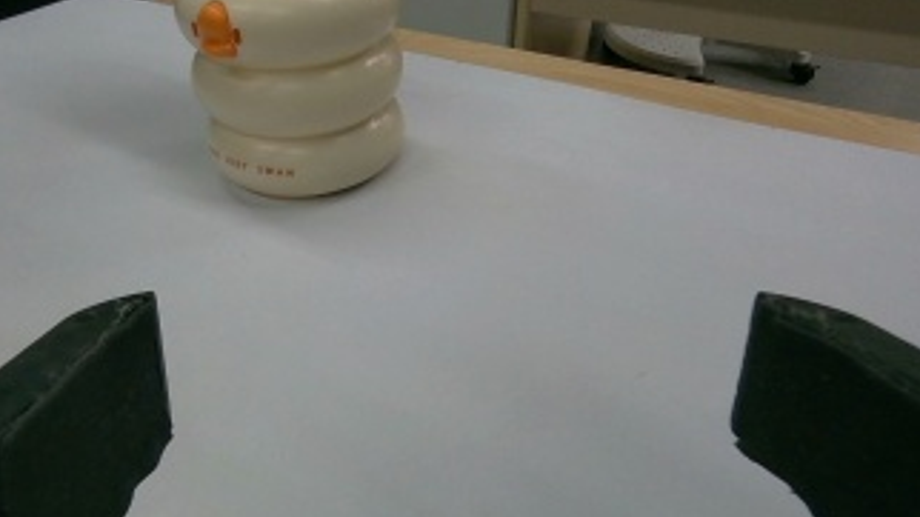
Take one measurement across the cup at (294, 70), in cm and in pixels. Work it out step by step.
True span ≈ 9.5 cm
Edge pixels: (198, 94), (398, 46)
Span in the image = √((398 - 198)² + (94 - 46)²) = 206 px
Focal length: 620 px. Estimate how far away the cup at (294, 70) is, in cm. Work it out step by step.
Distance = focal length × true span / span in the image = 620 × 9.5 / 206 = 28.6 cm
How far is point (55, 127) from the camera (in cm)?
38.1
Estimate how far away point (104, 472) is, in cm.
7.5
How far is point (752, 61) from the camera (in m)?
1.877
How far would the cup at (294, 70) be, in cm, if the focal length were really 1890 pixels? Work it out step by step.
Distance = focal length × true span / span in the image = 1890 × 9.5 / 206 = 87.2 cm
